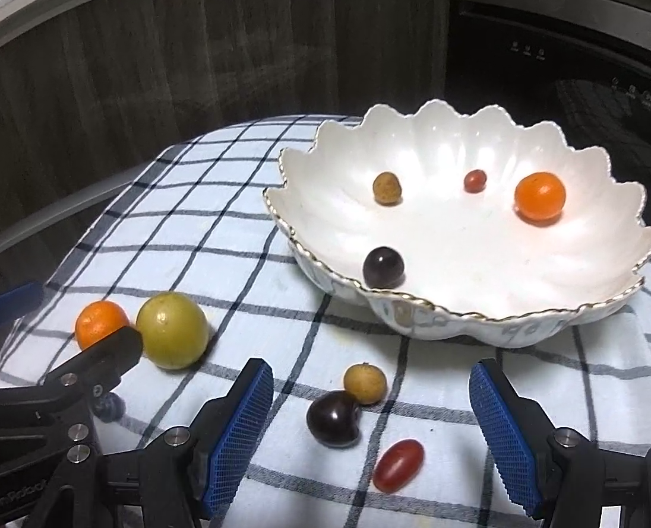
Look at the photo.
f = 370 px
[INFO] the small tan longan at column 364, row 381 rearward offset from the red grape tomato at column 397, row 464: 1.3 inches
[INFO] camera range to the scalloped white bowl at column 515, row 325: 5.5 inches
[INFO] sensor-to-small red tomato at column 474, row 180 distance: 12.3 inches
[INFO] the mandarin at column 540, row 196 z-depth: 10.2 inches
[INFO] shallower of the spot at pixel column 174, row 261 and the dark plum at column 382, row 267: the dark plum at column 382, row 267
